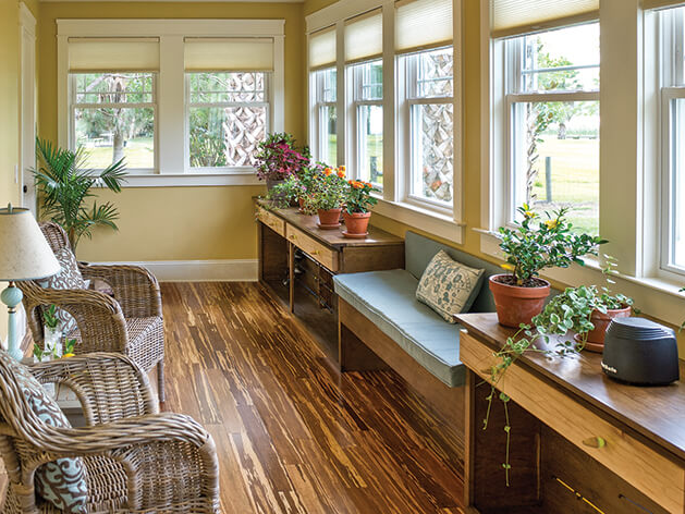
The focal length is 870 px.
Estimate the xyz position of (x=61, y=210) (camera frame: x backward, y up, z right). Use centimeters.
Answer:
(-747, 40, -241)

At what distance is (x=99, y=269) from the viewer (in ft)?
15.2

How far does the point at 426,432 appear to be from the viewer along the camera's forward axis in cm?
397

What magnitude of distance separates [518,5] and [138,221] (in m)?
5.00

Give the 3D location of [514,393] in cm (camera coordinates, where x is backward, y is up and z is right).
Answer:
(-268, -42, 53)

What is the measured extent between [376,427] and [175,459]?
1795 millimetres

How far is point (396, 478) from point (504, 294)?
0.98 metres

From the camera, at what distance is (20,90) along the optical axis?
6.10 m

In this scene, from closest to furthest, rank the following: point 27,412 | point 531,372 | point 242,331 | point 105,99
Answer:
point 27,412 < point 531,372 < point 242,331 < point 105,99

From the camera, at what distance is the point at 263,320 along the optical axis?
640 centimetres

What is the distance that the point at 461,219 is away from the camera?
4.40 m

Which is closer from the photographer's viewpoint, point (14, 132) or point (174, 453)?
point (174, 453)

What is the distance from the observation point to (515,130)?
13.0 feet

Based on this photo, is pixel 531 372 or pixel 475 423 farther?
pixel 475 423

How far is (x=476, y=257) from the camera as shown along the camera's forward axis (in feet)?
13.8

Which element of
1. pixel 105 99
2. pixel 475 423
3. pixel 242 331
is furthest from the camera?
pixel 105 99

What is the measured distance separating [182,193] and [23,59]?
1837 mm

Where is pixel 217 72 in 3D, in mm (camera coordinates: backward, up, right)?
(-7842, 1663, -1128)

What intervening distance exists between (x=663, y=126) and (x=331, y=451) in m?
1.92

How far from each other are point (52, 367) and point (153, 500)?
66 cm

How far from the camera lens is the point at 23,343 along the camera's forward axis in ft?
18.3

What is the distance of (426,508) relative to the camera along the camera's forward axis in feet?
10.5

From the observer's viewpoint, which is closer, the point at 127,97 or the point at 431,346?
the point at 431,346
